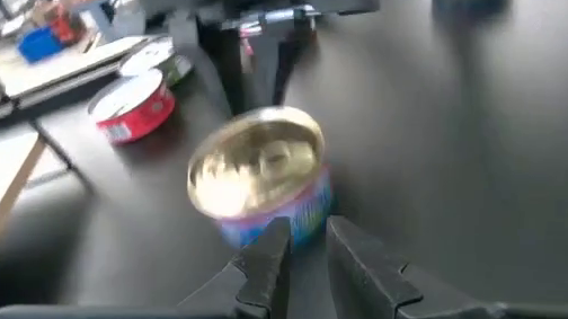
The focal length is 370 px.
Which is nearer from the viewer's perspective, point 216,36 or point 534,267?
point 534,267

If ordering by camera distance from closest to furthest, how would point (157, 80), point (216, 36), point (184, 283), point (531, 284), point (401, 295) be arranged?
point (401, 295) → point (531, 284) → point (184, 283) → point (216, 36) → point (157, 80)

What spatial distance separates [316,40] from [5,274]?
14.29 inches

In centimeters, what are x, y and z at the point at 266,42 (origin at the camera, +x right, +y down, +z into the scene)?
(-1.1, -7.5, 23.5)

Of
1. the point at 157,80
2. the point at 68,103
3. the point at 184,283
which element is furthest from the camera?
the point at 68,103

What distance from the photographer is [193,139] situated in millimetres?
336

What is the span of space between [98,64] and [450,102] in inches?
19.49

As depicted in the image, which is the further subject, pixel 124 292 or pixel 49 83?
pixel 49 83

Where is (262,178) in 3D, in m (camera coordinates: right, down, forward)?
(-0.013, 0.011, 0.210)

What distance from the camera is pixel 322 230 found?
0.22m

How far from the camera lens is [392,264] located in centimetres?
7.4

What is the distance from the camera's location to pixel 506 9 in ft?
1.13

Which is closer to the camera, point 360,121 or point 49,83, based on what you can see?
point 360,121

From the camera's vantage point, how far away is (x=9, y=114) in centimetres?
50.5

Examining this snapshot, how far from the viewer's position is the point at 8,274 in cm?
27.1

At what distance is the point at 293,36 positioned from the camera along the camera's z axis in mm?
234

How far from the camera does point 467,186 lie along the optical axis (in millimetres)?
211

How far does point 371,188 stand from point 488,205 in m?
0.07

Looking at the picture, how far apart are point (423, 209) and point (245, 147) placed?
0.11m

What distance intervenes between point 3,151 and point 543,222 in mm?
425

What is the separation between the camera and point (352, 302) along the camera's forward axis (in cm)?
7.9

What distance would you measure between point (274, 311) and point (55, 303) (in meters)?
0.24

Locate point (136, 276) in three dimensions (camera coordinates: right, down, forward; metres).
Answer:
(-0.096, 0.076, 0.233)
